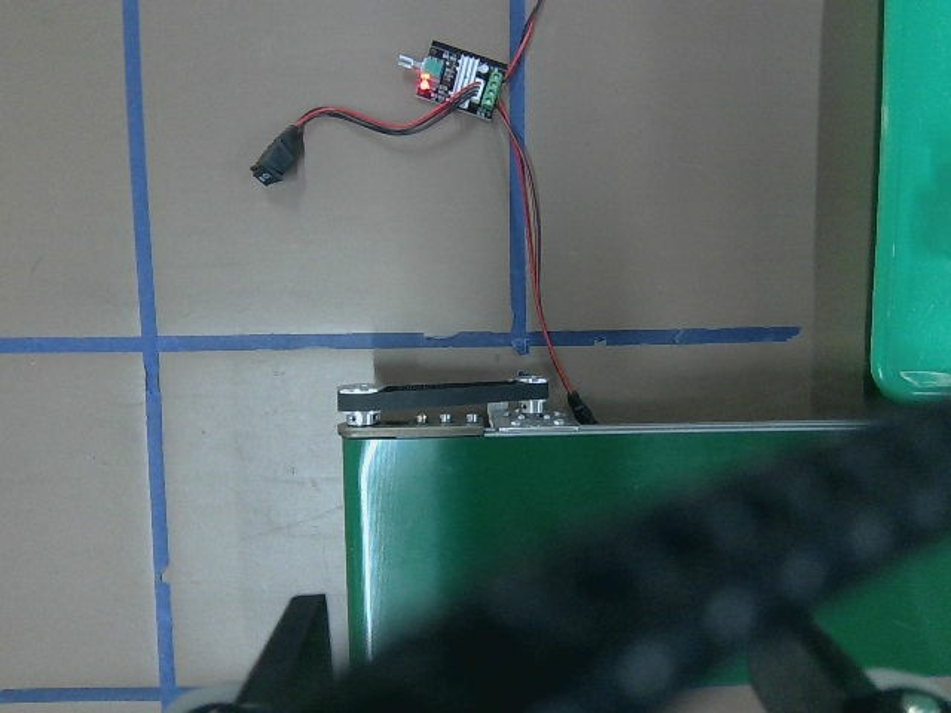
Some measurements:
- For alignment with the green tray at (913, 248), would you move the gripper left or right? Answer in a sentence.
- With respect to the fingers, the green tray at (913, 248) is located on the right.
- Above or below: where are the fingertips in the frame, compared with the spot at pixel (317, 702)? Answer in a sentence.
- The fingertips appear above the spot at pixel (317, 702) in the frame.
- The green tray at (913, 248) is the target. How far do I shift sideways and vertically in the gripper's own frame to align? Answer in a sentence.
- The in-plane displacement from the gripper axis to the green tray at (913, 248) amounts to 27.0 cm right and 9.6 cm up.
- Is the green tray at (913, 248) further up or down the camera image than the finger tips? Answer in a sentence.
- The green tray at (913, 248) is further up in the camera image.
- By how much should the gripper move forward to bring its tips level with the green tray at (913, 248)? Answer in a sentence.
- Along where the gripper points, the separation between its tips and the green tray at (913, 248) is 30.6 cm.
